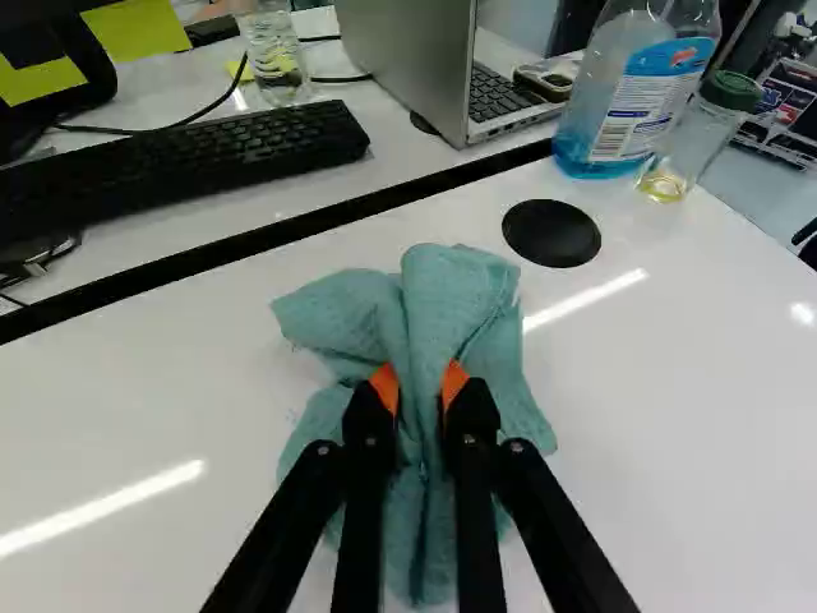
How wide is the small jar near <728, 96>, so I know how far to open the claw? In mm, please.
43 millimeters
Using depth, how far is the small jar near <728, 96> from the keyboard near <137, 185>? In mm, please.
501 millimeters
